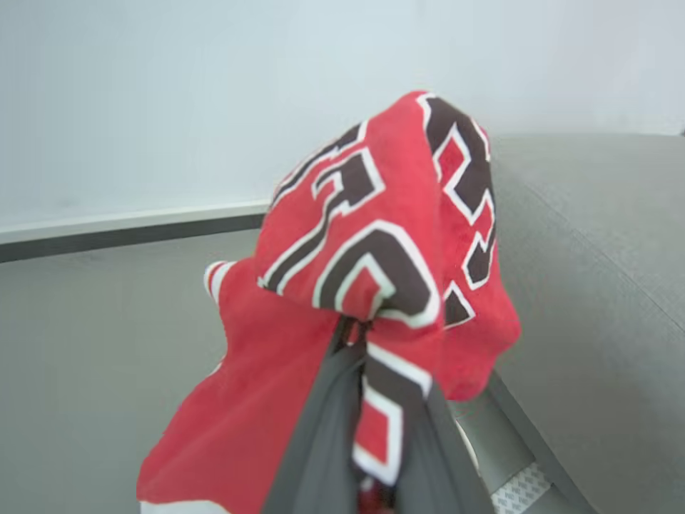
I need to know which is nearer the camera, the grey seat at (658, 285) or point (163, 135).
The nearer one is the grey seat at (658, 285).
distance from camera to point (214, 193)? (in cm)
65.2 centimeters, roughly.
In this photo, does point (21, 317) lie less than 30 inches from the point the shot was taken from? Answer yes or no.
yes
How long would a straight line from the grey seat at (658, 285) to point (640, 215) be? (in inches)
It's about 4.8 inches.
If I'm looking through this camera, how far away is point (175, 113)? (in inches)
It's about 20.9 inches away.
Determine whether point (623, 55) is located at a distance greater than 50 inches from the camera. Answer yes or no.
no
